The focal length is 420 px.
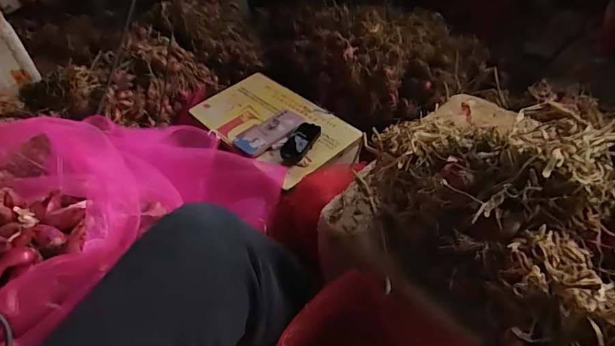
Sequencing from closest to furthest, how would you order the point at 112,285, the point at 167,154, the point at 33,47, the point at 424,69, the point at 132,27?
the point at 112,285 < the point at 167,154 < the point at 424,69 < the point at 132,27 < the point at 33,47

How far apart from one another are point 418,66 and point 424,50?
112 millimetres

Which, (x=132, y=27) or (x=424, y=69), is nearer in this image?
(x=424, y=69)

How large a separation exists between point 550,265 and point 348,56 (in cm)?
74.4

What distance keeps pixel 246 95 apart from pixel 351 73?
0.913ft

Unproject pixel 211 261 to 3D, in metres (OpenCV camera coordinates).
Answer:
(-0.094, 0.086, 0.400)

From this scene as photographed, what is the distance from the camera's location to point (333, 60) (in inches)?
44.73

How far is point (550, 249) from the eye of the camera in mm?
429

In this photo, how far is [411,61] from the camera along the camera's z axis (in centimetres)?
108.4

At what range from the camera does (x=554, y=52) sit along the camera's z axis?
1.68 metres

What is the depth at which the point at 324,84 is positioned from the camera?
1202 mm

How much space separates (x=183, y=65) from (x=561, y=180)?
1.01 m

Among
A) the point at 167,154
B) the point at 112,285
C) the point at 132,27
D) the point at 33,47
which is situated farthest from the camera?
the point at 33,47

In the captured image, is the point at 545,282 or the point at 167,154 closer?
the point at 545,282

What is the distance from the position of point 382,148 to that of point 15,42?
1.46 meters

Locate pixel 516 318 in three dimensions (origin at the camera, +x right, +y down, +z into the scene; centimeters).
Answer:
(21.0, 14.6, 42.5)

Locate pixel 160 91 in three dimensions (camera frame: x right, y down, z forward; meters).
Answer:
(-0.394, -0.217, 1.102)

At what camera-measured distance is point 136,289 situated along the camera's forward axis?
38.9 cm

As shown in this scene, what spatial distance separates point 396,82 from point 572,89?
379 millimetres

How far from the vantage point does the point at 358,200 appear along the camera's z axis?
2.150 feet

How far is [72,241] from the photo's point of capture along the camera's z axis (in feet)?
1.48

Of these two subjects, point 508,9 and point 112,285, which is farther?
point 508,9

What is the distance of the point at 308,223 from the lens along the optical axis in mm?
787
